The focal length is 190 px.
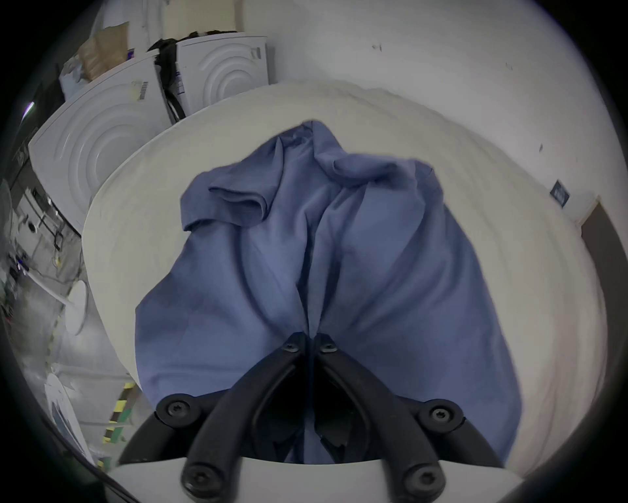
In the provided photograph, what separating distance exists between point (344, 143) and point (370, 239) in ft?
0.569

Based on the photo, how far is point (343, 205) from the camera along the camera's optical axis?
0.602 ft

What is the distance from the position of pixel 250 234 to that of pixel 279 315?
0.266 feet

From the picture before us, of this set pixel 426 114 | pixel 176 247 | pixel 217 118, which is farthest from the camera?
pixel 426 114

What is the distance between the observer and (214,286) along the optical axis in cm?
14.5

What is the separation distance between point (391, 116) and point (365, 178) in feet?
1.077

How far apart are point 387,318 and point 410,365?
0.046 meters

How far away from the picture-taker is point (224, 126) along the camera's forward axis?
0.984ft

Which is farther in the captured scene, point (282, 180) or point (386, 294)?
point (282, 180)

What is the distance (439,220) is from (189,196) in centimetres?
28.7

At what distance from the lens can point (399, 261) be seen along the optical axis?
16.1cm

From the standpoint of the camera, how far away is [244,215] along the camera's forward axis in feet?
0.568

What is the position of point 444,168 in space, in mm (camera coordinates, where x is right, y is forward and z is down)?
(208, 230, -135)

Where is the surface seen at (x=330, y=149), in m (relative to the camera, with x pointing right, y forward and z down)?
(0.022, 0.229, -0.141)

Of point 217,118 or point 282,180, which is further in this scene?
point 217,118

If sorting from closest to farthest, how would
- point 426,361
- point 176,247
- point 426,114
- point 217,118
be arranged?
point 426,361
point 176,247
point 217,118
point 426,114

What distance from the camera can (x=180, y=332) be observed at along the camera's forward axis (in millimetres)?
127

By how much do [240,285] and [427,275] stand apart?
16.7 centimetres

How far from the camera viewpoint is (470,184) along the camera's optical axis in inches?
8.53

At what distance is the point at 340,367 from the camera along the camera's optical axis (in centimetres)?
8.1

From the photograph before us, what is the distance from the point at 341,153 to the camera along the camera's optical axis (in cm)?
21.6

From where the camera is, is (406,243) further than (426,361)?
Yes

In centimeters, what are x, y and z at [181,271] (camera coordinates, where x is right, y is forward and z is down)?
(-13.0, 15.2, 1.8)
